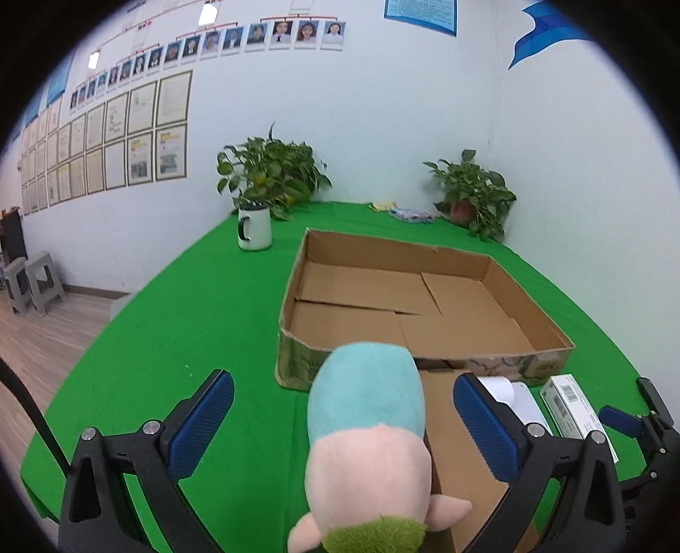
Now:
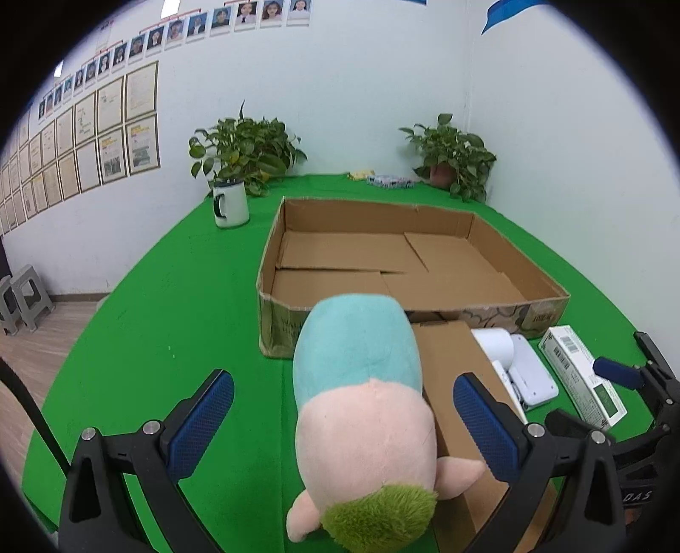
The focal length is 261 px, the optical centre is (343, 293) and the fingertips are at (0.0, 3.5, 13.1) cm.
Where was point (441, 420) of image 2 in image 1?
[439, 461]
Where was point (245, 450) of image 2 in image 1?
[255, 472]
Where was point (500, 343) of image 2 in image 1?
[501, 390]
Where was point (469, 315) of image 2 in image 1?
[475, 364]
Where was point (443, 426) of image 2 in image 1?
[440, 467]
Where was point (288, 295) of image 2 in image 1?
[306, 331]
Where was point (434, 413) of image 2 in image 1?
[433, 457]
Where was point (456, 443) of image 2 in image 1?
[448, 484]
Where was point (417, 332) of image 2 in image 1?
[425, 381]
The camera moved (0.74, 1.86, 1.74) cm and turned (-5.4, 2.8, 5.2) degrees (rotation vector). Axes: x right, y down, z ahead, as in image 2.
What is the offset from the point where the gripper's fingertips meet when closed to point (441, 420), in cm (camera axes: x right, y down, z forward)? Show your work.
Match in image 1: (439, 461)
Lens distortion: too large to triangulate
Depth ≈ 15.1 cm
Right of the camera ≈ 6.6 cm
Down from the camera ≈ 8.5 cm
From the fingertips = (right, down, depth) − fingertips = (6.6, 8.5, 15.1) − (0.0, 3.5, 13.1) = (6.6, 5.0, 2.0) cm
Would closing now pinch that exact spot? no
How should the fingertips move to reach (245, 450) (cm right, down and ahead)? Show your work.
Match in image 1: (255, 472)
Lens distortion: too large to triangulate
Depth ≈ 18.2 cm
Right of the camera ≈ -8.4 cm
Down from the camera ≈ 13.4 cm
From the fingertips = (right, down, depth) − fingertips = (-8.4, 13.4, 18.2) − (0.0, 3.5, 13.1) = (-8.4, 9.9, 5.1) cm
Would closing now pinch that exact spot? no
